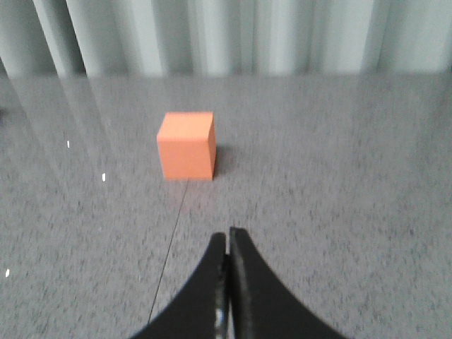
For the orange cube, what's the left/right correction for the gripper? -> left by 48 mm
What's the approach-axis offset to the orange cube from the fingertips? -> 279 mm
